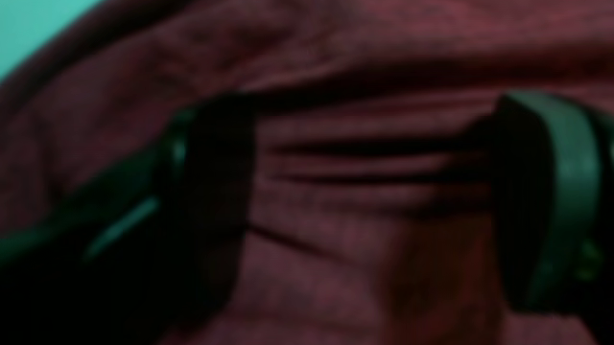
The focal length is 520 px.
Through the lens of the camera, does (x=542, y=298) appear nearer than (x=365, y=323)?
Yes

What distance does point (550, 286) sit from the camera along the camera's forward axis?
8.1 centimetres

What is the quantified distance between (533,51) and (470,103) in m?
0.021

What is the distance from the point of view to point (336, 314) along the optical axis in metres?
0.121

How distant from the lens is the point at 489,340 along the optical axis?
0.117m

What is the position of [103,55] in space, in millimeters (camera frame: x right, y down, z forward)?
(-47, -28, 130)

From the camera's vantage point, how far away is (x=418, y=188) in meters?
0.121

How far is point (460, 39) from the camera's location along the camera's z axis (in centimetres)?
12.3

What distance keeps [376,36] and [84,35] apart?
0.228ft

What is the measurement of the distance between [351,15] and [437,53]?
0.90 inches

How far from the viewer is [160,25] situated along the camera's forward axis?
0.426 ft

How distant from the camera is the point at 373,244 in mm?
122

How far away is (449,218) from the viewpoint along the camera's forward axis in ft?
0.393

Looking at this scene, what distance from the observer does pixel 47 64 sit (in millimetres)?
132

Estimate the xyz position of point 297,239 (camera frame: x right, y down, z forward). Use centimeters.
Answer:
(-0.2, 1.6, 12.3)

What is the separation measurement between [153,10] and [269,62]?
1.22 inches

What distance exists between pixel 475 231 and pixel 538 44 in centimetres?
4.9

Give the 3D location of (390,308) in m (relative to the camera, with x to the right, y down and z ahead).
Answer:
(0.020, 0.032, 0.121)

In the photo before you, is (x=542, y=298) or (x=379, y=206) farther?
(x=379, y=206)

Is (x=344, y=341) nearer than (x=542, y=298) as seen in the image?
No
